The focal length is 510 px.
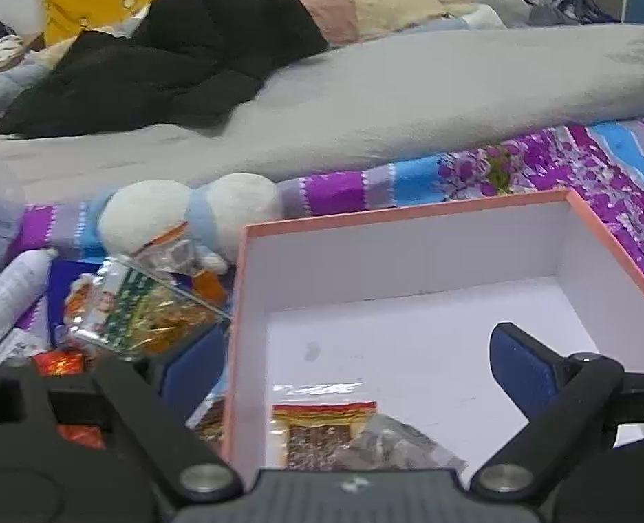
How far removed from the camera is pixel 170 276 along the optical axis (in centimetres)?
51.7

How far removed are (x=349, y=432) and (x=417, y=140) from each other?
443 millimetres

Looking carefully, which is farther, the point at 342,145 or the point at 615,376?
the point at 342,145

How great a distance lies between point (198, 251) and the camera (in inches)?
21.66

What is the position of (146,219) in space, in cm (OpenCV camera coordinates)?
(-19.9, -4.5, 55.2)

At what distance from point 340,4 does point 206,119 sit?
0.547m

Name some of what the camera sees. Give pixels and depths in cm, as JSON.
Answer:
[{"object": "orange box", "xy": [239, 334], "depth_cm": 39.8}]

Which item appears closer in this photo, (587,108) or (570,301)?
(570,301)

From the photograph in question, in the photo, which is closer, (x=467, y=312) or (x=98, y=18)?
(x=467, y=312)

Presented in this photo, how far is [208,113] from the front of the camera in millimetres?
809

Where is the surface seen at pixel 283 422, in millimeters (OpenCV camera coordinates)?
(-35, 143, 438)

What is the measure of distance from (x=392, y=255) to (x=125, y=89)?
58.0 cm

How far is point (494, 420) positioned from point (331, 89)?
650 mm

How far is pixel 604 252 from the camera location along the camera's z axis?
42.3 cm

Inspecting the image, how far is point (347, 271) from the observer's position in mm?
522

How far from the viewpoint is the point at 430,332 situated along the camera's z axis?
0.509 m

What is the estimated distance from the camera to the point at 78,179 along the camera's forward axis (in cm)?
71.8

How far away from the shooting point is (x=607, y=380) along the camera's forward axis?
3.14 inches
